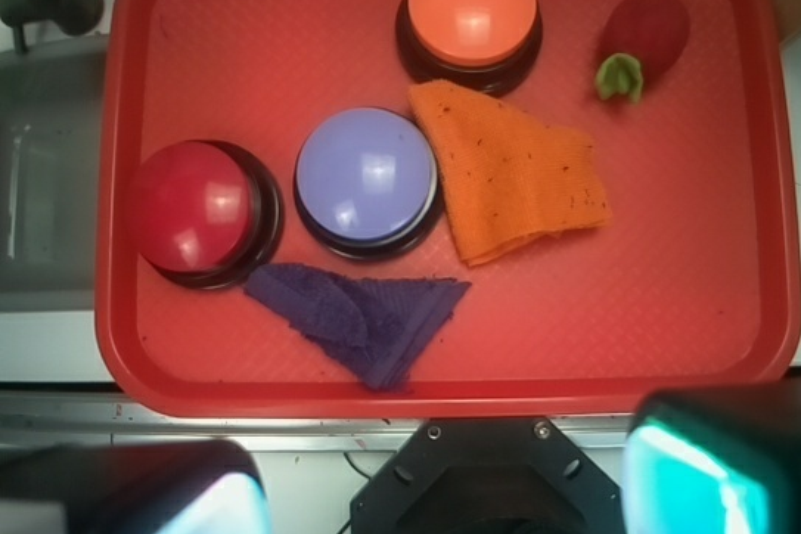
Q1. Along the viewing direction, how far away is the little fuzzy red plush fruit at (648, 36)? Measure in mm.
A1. I'd estimate 259 mm.

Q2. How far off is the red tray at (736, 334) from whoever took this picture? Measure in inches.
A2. About 11.7 in from the camera.

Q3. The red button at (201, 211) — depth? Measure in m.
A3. Looks like 0.257 m.

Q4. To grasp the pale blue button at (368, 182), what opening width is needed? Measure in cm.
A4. That'd be about 7.8 cm.

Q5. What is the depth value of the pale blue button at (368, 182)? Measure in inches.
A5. 10.4 in from the camera.

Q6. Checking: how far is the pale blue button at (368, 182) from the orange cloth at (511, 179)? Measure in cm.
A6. Roughly 7.8 cm.

